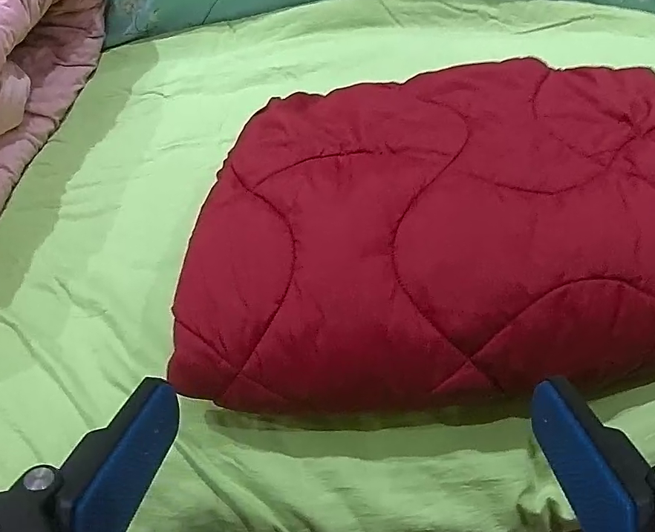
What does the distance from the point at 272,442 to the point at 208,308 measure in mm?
101

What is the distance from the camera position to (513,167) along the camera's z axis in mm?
293

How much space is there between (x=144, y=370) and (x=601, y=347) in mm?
317

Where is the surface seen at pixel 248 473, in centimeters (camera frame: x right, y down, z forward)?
(-5.4, 13.8, 28.0)

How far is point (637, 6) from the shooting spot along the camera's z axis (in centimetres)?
57.8

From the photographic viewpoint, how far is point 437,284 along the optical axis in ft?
0.817

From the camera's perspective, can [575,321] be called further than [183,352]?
No

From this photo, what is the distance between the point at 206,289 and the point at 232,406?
0.237 feet

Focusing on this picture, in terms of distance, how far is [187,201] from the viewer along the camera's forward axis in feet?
1.488

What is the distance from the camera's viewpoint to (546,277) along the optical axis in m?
0.236

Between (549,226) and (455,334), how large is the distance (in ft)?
0.293

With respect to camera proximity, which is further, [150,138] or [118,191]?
[150,138]

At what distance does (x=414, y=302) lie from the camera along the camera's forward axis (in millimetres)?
250

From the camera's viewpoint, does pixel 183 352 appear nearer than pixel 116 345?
Yes

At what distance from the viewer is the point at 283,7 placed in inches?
25.77

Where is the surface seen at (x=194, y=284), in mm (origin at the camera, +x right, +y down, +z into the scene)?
(-83, 12, 278)

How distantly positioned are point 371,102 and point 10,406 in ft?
1.383

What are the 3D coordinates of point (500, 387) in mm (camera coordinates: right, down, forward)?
(100, 71, 246)

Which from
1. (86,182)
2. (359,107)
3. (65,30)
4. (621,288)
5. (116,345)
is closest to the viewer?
(621,288)

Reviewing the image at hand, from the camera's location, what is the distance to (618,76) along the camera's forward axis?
1.197 feet

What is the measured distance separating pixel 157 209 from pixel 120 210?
5.1 cm

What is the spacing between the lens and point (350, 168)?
0.319 meters

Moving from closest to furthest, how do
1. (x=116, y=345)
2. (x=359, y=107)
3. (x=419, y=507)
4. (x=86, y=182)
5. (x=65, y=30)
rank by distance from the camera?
1. (x=419, y=507)
2. (x=116, y=345)
3. (x=359, y=107)
4. (x=86, y=182)
5. (x=65, y=30)
